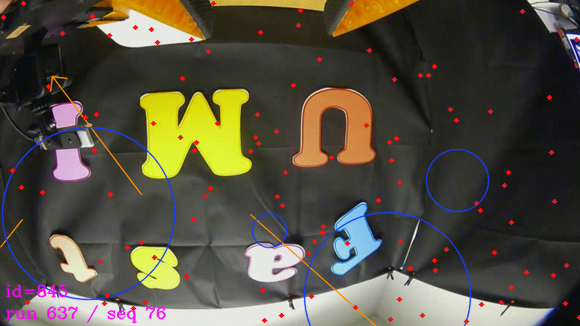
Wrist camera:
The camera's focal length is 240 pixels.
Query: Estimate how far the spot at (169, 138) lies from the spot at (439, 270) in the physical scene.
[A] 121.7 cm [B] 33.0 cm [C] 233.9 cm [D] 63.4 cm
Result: A
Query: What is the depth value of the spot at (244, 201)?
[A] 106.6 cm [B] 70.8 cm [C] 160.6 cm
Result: B
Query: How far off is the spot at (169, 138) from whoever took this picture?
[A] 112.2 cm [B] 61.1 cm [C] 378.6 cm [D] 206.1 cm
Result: B
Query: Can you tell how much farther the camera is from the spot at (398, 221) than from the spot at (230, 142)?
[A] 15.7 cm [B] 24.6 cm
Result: B
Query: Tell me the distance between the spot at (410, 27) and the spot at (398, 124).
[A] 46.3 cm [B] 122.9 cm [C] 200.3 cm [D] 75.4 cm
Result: A
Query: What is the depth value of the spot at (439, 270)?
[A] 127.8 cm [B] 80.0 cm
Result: B
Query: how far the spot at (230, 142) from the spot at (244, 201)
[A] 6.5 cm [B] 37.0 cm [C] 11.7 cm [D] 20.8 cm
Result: D
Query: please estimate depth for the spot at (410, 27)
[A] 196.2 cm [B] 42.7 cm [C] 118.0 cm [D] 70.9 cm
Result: D
